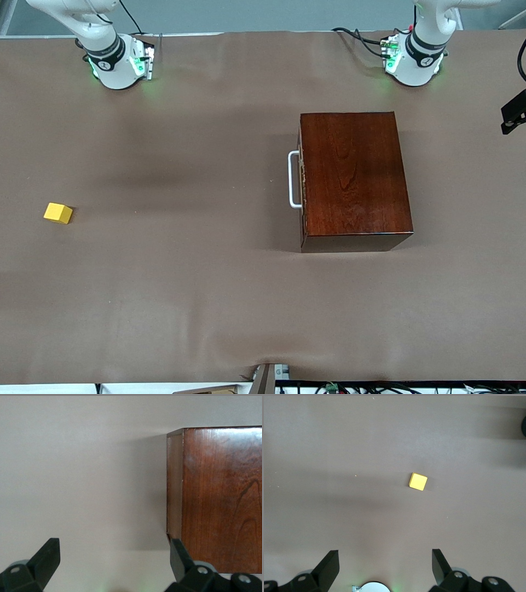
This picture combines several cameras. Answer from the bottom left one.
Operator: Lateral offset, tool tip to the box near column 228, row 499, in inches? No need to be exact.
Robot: right 9 inches
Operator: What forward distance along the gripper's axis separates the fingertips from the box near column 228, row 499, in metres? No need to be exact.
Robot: 0.25 metres
